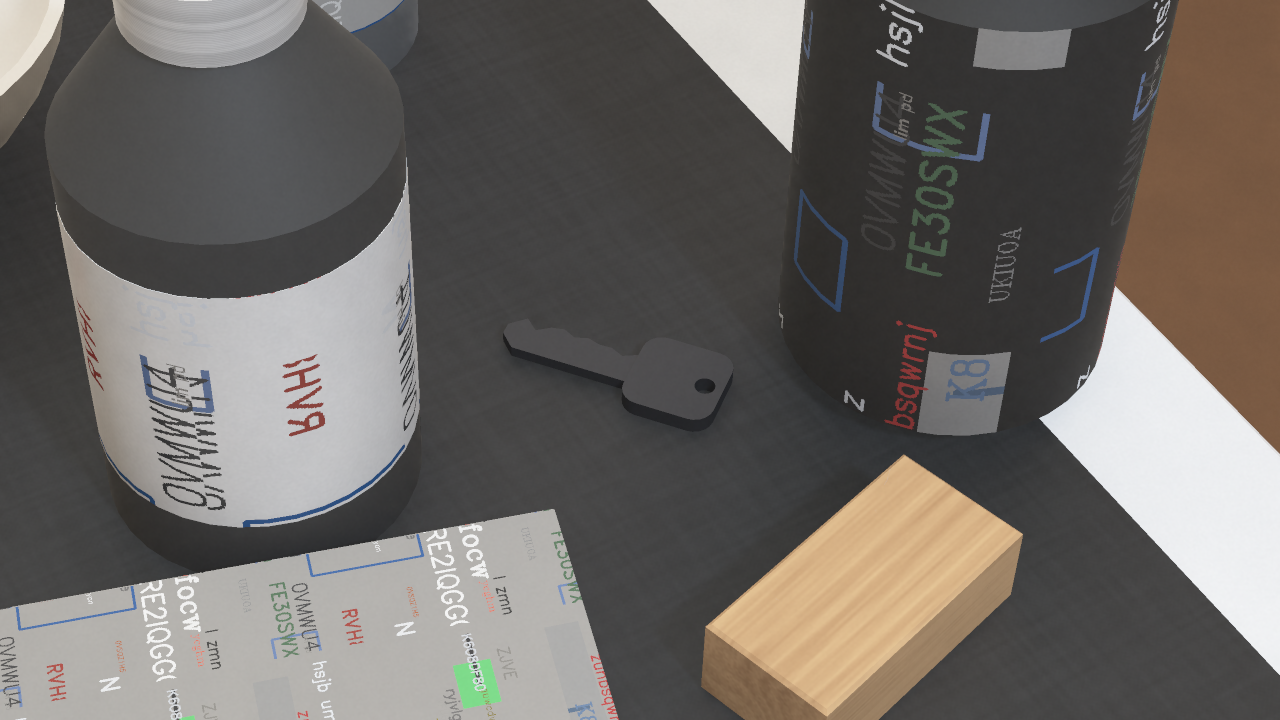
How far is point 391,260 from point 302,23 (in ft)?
0.149

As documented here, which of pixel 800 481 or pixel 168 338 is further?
pixel 800 481

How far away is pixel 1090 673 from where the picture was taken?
459 millimetres

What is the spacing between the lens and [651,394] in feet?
1.633

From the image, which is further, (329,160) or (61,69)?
(61,69)

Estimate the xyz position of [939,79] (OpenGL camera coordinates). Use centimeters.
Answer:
(4.9, 4.6, -42.8)

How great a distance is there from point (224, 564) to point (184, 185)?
3.45 inches

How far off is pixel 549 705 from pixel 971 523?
81mm

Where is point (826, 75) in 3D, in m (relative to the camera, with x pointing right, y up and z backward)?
(0.032, 0.049, -0.448)

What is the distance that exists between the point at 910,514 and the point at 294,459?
4.24 inches

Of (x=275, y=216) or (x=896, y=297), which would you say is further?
(x=896, y=297)

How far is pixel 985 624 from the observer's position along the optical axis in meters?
0.466

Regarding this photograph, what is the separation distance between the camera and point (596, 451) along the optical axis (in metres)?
0.492

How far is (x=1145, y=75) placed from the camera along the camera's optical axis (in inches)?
17.32

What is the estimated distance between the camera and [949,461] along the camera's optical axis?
1.616 feet

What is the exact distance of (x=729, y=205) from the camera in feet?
1.768

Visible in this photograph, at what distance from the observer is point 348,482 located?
45.9 centimetres
